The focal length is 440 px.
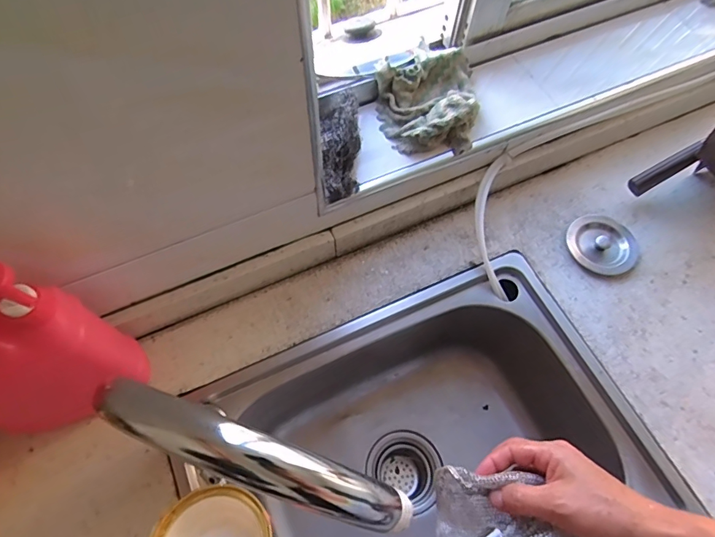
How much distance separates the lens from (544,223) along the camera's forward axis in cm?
63.6

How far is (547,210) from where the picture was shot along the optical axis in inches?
25.33

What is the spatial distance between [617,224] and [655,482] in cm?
32.1

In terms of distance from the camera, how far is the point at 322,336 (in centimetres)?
55.0

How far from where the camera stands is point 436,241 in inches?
24.08

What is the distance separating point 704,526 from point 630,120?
55.0cm

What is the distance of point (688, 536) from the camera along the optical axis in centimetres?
29.8

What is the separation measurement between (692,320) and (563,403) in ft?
0.642

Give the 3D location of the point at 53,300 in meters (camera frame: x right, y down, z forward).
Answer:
(-0.244, 0.025, 0.347)

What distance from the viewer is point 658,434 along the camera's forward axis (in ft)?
1.667

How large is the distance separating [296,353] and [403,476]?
311 millimetres

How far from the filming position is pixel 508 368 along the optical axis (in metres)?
0.680

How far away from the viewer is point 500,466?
380 millimetres

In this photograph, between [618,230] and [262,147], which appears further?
[618,230]

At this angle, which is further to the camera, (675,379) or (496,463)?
(675,379)

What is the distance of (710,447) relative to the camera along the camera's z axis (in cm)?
50.1

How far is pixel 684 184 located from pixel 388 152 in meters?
0.448

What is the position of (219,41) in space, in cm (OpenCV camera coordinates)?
(-9.9, -16.2, 31.4)

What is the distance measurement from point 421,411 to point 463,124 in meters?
0.429

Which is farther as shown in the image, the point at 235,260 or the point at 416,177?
the point at 416,177

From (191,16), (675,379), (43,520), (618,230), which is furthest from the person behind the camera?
(618,230)

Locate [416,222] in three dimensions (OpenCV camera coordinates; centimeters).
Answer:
(8.0, -6.3, 61.2)

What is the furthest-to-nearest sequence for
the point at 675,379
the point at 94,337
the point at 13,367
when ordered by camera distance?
the point at 675,379 → the point at 94,337 → the point at 13,367
